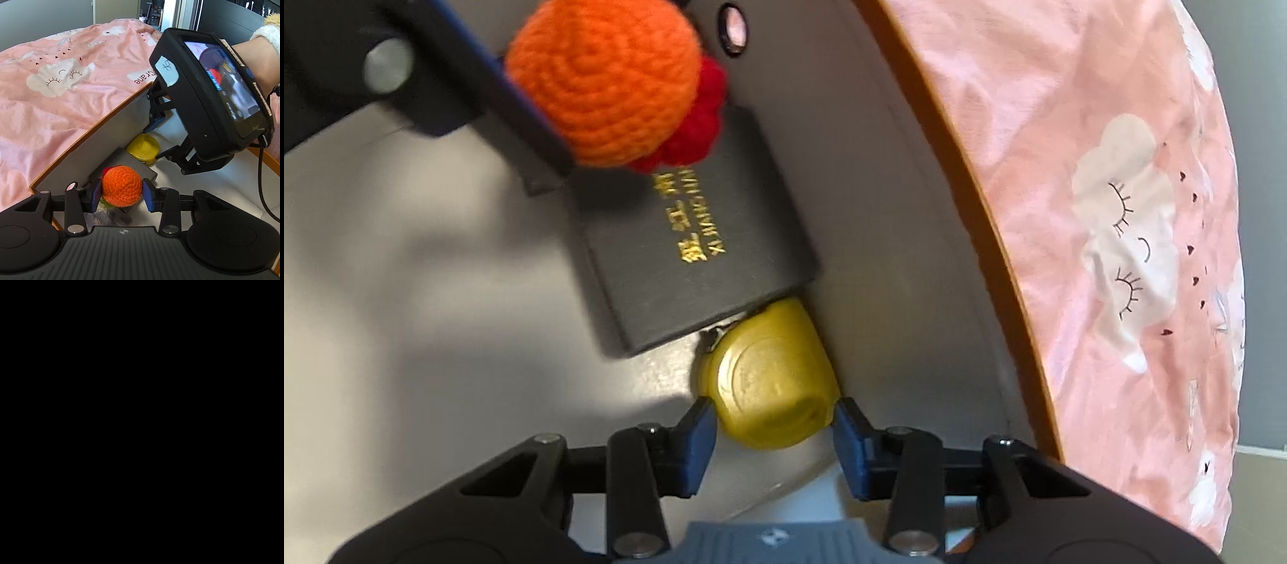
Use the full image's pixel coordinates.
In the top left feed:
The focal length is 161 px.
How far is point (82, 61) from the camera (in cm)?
49.2
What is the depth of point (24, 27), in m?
1.08
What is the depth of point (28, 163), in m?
0.25
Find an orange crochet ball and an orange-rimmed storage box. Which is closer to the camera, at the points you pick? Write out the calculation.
Orange crochet ball: pixel (122, 186), depth ≈ 13.4 cm
Orange-rimmed storage box: pixel (90, 133), depth ≈ 18.0 cm
Depths: 13.4 < 18.0
Closer to the camera: orange crochet ball
